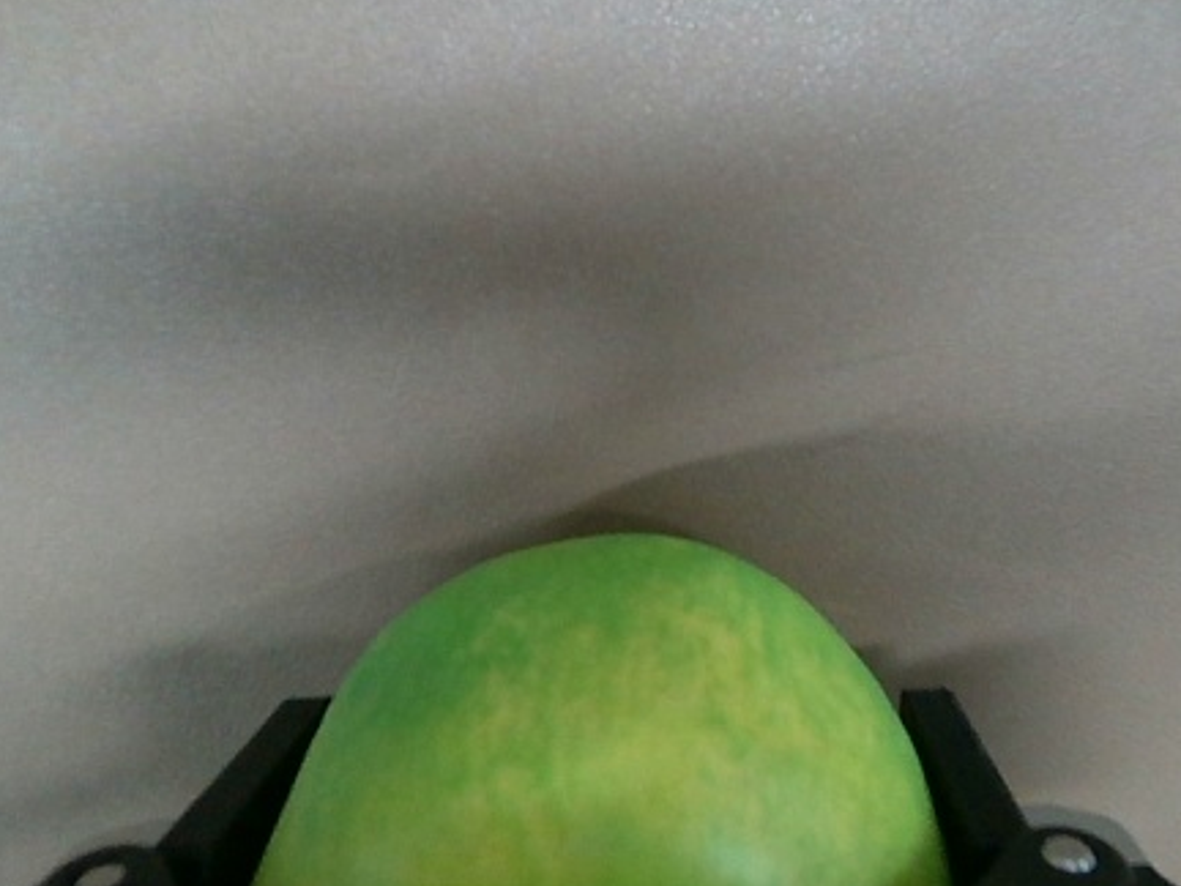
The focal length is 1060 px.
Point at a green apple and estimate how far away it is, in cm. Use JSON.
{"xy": [613, 767], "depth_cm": 10.1}
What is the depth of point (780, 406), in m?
0.15
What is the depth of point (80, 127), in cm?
13.9
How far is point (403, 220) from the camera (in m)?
0.14
